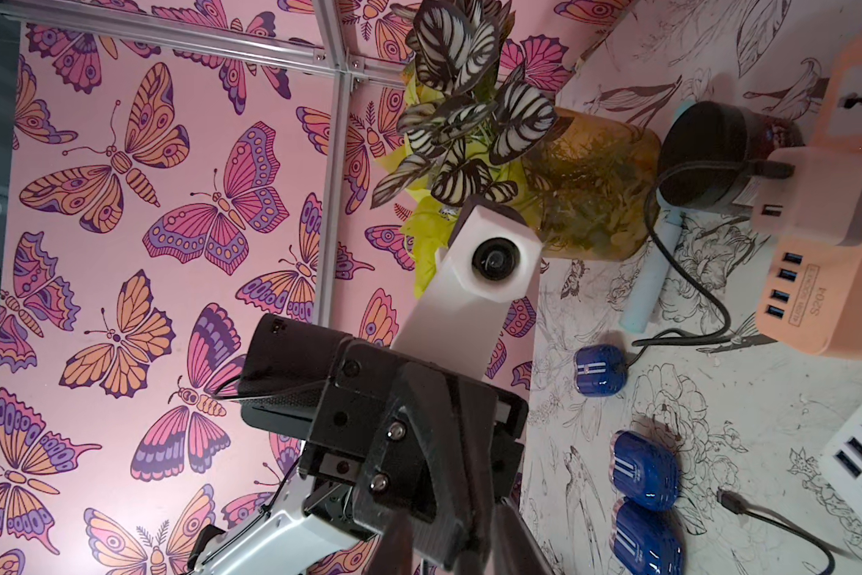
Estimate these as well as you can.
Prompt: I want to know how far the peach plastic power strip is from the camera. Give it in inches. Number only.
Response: 8.8

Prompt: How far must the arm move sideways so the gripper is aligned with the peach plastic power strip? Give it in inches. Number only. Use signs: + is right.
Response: 8.0

